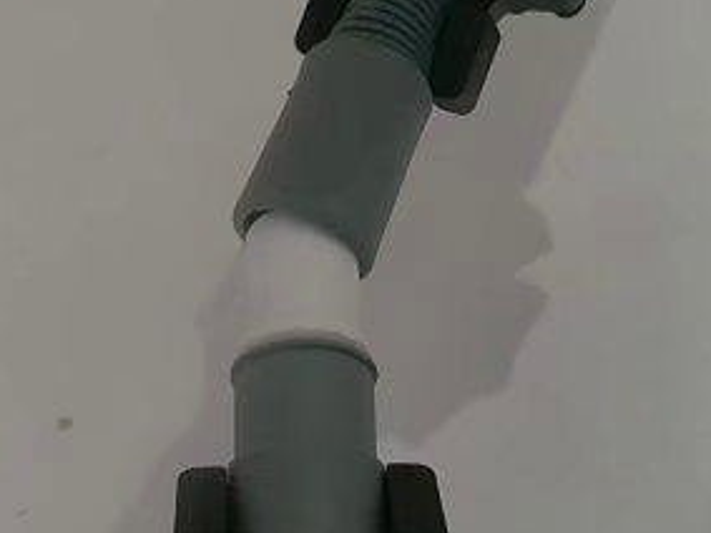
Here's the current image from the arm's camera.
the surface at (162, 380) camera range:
277 mm
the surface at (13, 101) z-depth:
370 mm
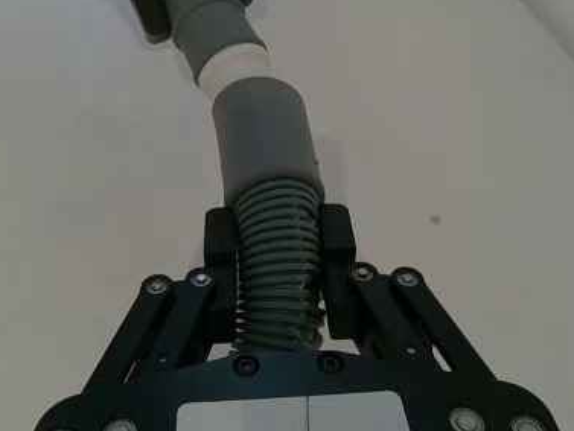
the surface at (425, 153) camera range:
362 mm
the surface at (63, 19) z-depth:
343 mm
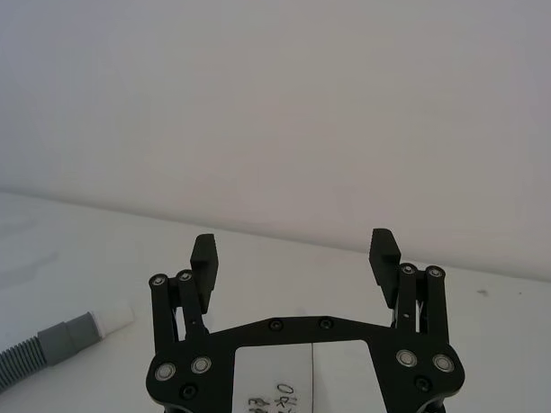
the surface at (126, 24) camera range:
342 mm
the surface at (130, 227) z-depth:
403 mm
